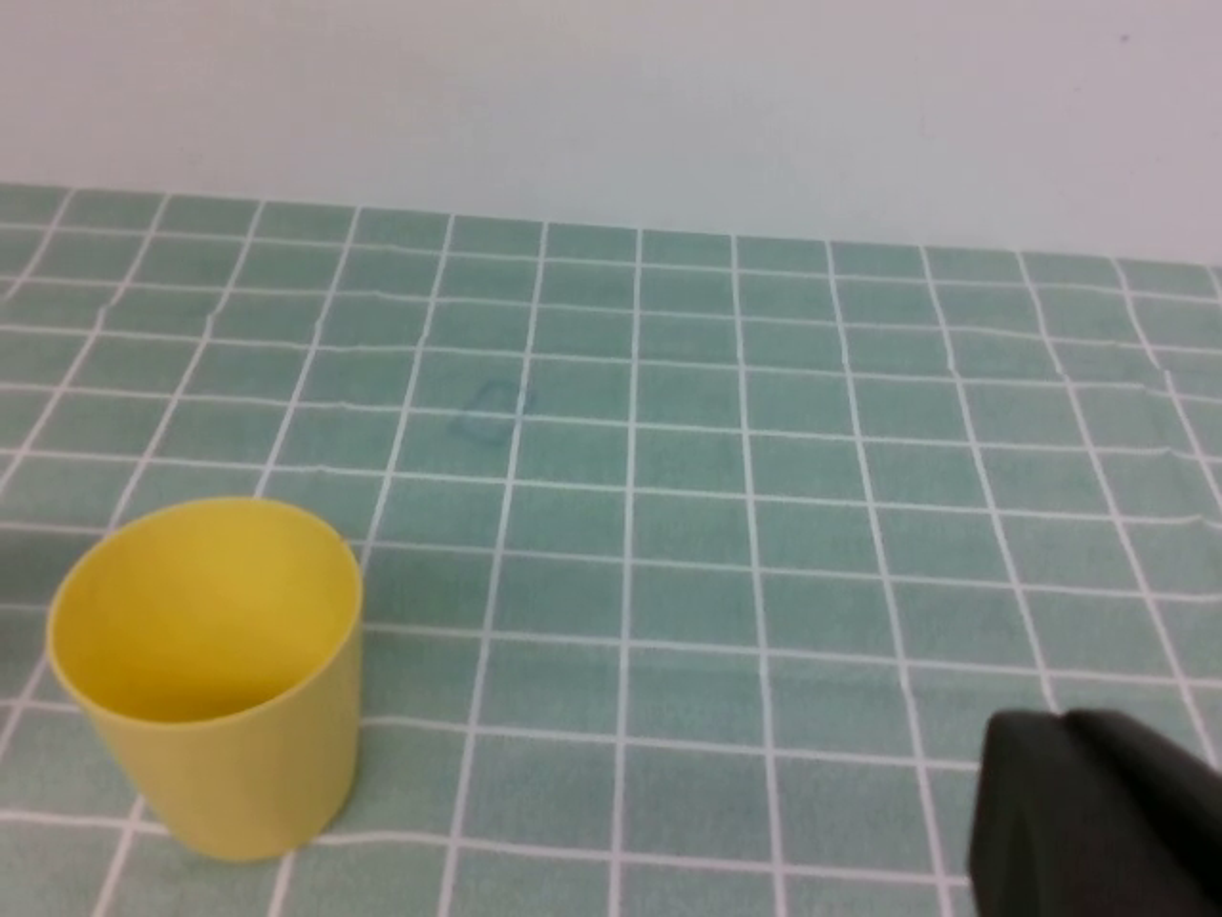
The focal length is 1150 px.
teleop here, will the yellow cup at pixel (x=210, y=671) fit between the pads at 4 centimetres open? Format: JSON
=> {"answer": false}
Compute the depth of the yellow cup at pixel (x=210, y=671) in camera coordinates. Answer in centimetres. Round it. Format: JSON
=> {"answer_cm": 35}
